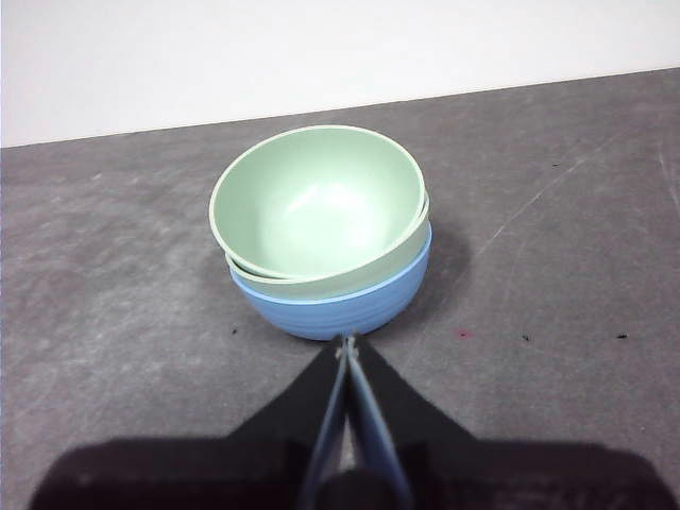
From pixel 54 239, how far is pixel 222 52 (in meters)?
0.383

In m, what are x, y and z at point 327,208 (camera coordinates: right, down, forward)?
(-0.016, -0.034, 0.363)

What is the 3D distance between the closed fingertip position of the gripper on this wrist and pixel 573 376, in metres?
0.183

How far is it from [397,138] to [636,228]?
12.47 inches

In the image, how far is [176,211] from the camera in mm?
535

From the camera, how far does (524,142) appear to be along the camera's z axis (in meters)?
0.530

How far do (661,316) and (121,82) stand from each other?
2.688 ft

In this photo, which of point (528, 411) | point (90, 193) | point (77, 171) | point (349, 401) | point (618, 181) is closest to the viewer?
point (349, 401)

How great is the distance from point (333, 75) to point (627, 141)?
1.377 ft

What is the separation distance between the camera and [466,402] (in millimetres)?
261

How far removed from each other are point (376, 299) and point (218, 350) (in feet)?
0.414

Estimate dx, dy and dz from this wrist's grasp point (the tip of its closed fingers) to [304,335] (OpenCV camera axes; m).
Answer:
(-0.027, 0.025, 0.163)

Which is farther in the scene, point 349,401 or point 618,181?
point 618,181

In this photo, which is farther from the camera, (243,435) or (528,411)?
(528,411)

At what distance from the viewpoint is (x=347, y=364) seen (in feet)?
0.365

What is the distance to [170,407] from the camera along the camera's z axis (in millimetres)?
294

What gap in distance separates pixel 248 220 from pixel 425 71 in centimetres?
47.6

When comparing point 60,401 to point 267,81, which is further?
point 267,81

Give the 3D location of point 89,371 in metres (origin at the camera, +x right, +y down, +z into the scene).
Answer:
(-0.179, 0.082, 0.333)

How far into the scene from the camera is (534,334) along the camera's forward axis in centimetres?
29.3

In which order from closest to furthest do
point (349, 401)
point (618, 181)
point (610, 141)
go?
point (349, 401)
point (618, 181)
point (610, 141)

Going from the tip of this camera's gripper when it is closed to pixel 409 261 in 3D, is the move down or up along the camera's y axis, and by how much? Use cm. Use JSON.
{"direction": "up", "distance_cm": 2.1}

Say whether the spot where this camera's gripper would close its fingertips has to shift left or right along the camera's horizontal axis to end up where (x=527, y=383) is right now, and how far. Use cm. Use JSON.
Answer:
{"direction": "right", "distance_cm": 9.9}

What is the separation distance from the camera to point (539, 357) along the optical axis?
27.8 cm

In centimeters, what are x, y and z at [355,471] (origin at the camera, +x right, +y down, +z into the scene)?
(0.1, 3.6, 7.8)

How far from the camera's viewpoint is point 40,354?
0.357 metres

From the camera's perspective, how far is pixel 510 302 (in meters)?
0.321
